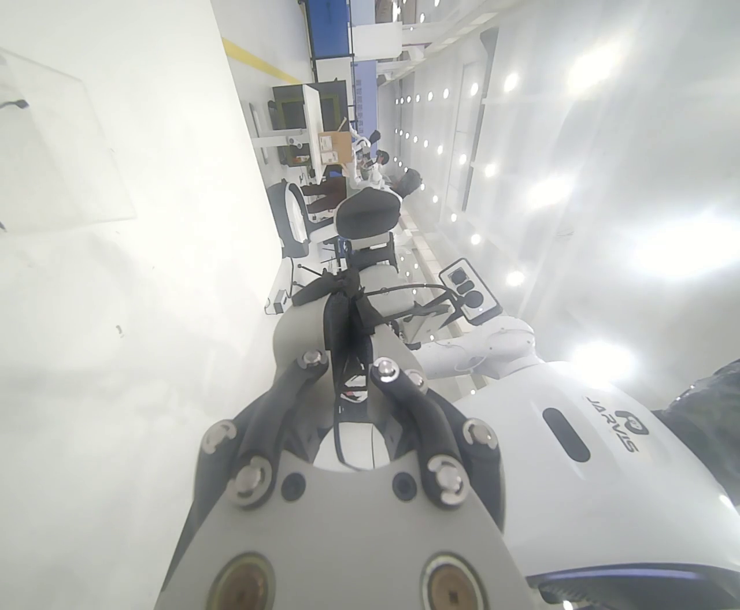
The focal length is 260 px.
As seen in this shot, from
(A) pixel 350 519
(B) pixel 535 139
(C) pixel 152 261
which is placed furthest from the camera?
(B) pixel 535 139

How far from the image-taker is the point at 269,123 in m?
2.651

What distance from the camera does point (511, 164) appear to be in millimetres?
4616

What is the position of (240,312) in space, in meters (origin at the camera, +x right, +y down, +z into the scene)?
(-0.209, 0.017, 0.465)

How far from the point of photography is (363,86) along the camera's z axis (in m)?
5.511

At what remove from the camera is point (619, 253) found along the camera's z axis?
3.325m

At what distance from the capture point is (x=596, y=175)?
3.458 m

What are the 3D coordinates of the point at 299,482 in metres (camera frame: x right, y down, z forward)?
(-0.014, 0.044, 0.063)

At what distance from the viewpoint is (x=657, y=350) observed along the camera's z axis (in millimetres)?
3069

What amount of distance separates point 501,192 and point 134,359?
19.527ft

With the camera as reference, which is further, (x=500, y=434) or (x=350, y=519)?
(x=500, y=434)

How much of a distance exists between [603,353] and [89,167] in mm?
5105

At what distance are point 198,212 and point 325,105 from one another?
2.987 m

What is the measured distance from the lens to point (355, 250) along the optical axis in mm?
246

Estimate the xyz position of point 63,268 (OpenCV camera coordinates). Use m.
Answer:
(-0.221, -0.026, 0.195)

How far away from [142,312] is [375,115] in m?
7.064

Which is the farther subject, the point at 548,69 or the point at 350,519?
the point at 548,69

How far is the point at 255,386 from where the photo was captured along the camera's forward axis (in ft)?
1.602

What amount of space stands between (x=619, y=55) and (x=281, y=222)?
175.07 inches

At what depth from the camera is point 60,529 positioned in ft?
0.581

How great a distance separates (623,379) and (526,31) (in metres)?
5.421

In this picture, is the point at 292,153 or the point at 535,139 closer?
the point at 292,153

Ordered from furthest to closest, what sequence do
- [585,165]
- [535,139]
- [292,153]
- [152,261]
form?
[535,139] → [585,165] → [292,153] → [152,261]
